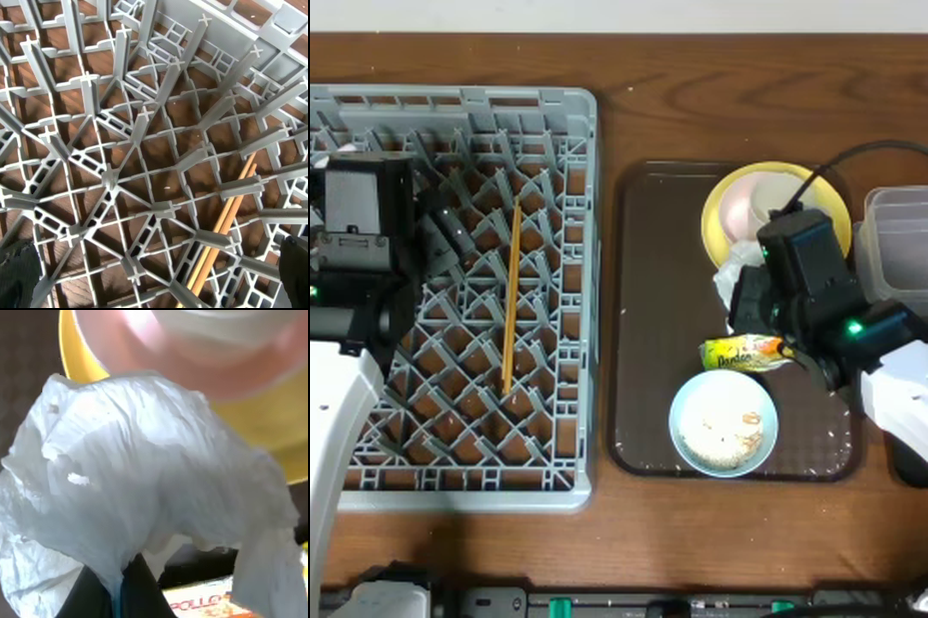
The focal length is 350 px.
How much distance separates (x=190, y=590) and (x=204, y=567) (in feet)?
0.05

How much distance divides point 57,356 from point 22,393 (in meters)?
0.03

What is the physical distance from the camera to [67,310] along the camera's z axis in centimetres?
18.6

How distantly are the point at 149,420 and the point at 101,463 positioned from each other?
0.058 feet

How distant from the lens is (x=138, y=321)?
176 mm

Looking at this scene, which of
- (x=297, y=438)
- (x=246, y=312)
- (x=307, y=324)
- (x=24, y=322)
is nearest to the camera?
(x=246, y=312)

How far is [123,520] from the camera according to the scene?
0.09 metres

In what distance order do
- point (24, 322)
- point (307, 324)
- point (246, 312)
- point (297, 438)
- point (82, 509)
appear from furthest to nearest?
1. point (24, 322)
2. point (297, 438)
3. point (307, 324)
4. point (246, 312)
5. point (82, 509)

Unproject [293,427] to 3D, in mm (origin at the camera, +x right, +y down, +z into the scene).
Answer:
(70, -19, 188)

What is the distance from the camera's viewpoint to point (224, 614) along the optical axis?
0.596ft

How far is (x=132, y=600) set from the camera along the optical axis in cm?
6.6

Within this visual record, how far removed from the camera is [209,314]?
110mm

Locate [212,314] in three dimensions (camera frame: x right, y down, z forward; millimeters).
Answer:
(18, -46, 110)

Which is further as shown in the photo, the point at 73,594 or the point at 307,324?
the point at 307,324

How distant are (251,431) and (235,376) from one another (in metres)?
0.04

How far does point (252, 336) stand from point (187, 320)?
0.03m

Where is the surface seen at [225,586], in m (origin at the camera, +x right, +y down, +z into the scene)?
(0.034, 0.060, 0.181)

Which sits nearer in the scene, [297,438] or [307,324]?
[307,324]

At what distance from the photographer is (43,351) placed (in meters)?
0.22

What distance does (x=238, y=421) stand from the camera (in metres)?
0.19

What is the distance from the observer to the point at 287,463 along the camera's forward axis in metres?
0.18

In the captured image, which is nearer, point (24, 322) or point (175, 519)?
point (175, 519)

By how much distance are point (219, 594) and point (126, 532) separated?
113mm
